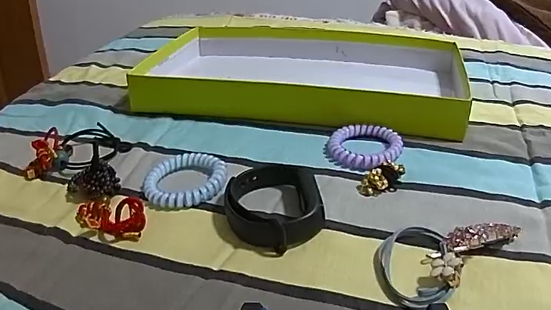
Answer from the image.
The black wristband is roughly 5.1 centimetres across.
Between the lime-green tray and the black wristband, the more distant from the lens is the lime-green tray.
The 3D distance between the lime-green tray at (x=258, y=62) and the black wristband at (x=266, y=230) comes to 27.5 centimetres.
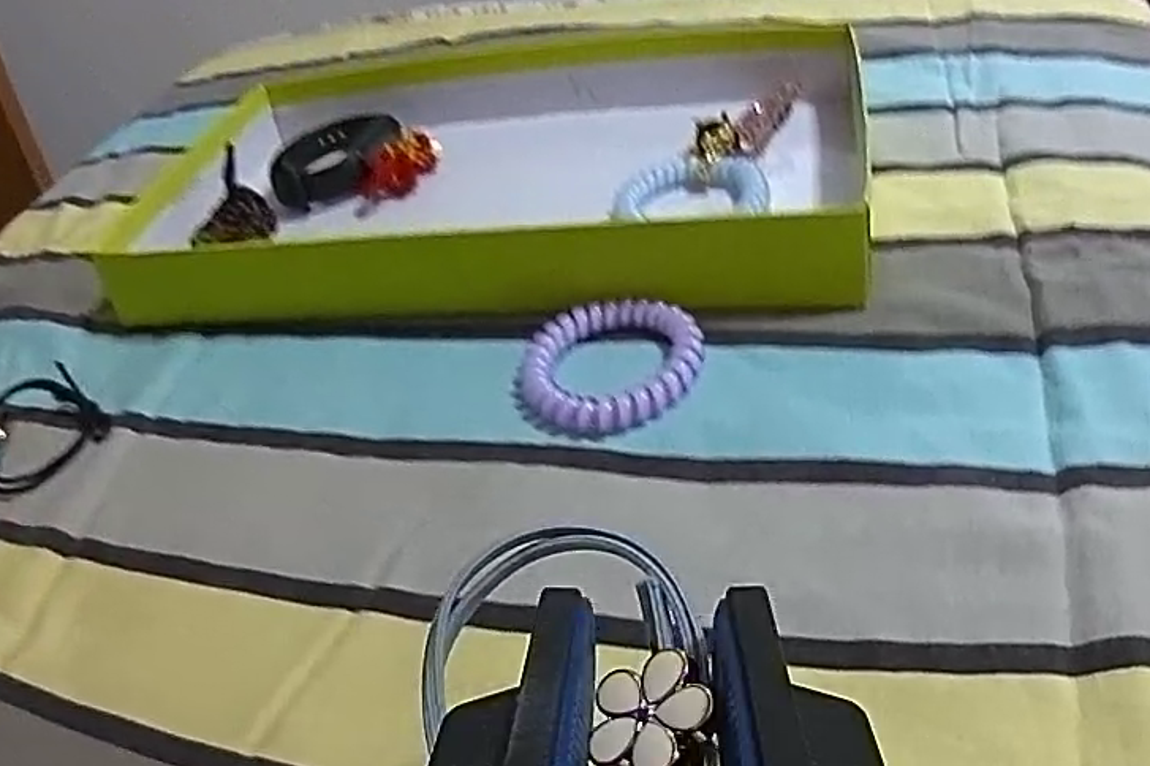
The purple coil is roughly 5.2 centimetres across.
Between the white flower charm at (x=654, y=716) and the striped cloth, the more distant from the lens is the striped cloth.
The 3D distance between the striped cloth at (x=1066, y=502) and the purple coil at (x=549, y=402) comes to 13.6 centimetres.
